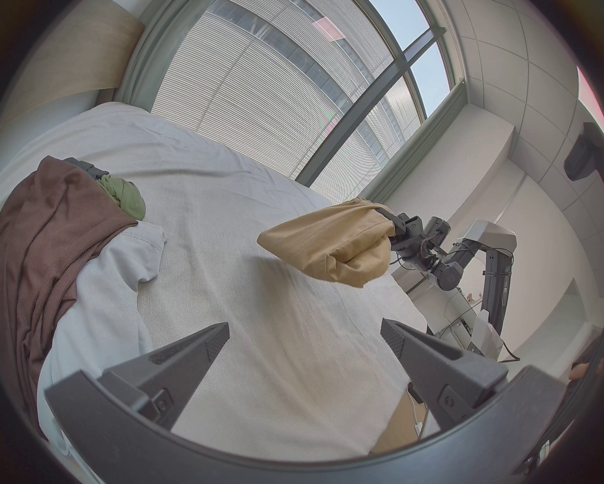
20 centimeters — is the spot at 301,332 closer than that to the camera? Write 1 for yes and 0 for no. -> 0
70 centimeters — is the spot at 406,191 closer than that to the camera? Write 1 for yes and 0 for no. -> 0
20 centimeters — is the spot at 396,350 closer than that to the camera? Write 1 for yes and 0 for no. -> 1
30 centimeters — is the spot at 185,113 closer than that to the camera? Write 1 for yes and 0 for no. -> 0
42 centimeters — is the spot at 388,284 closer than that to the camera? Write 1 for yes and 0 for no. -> 0
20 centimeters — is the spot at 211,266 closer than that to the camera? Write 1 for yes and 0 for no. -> 0
